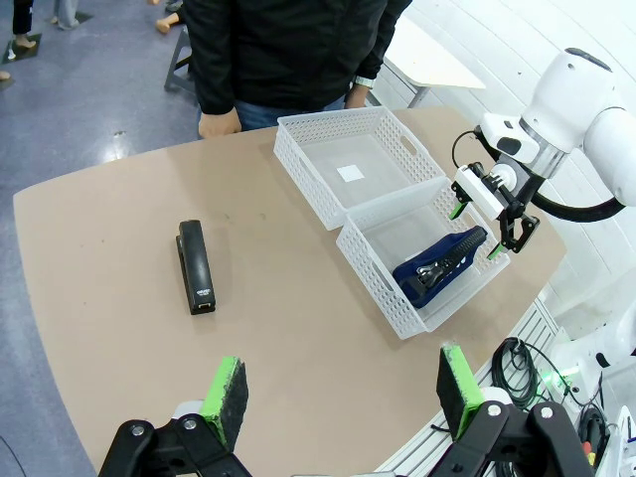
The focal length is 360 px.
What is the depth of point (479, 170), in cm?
40.2
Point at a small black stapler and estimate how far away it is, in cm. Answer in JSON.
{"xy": [191, 245], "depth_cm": 42.6}
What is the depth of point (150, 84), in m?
1.820
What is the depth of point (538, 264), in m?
0.820
